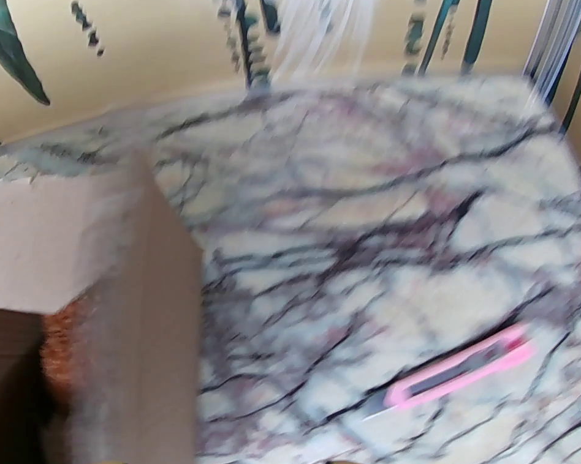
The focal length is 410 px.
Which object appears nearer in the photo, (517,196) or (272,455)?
(272,455)

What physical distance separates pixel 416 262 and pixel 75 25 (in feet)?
1.375

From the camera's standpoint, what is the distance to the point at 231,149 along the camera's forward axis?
0.425 metres

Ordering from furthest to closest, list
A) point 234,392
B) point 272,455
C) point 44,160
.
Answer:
point 44,160 > point 234,392 > point 272,455

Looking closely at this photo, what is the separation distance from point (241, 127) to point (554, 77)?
44.8 cm

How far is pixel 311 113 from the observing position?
43.9 centimetres

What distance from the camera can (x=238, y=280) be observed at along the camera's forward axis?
0.364 m

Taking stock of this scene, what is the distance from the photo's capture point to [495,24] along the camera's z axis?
0.411m

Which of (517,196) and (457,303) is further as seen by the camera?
(517,196)

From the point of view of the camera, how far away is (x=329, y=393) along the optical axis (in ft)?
1.044

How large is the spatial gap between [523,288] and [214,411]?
0.304 metres

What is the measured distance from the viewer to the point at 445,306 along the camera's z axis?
0.342 m

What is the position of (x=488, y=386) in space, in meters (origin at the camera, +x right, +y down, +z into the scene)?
(0.179, 0.131, 0.308)

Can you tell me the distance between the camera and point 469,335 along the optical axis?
329 millimetres

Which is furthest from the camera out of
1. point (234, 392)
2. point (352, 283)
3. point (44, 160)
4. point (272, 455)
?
point (44, 160)

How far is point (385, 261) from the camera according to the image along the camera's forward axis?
363 millimetres

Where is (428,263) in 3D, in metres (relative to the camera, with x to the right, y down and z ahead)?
(0.126, 0.028, 0.359)

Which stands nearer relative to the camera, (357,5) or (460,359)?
(460,359)

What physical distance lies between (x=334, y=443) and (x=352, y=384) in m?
0.052

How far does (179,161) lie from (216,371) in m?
0.222

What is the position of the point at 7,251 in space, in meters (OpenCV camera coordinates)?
(-0.144, 0.010, 0.174)

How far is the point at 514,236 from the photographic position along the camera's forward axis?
36.4 cm

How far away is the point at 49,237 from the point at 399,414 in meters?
0.288
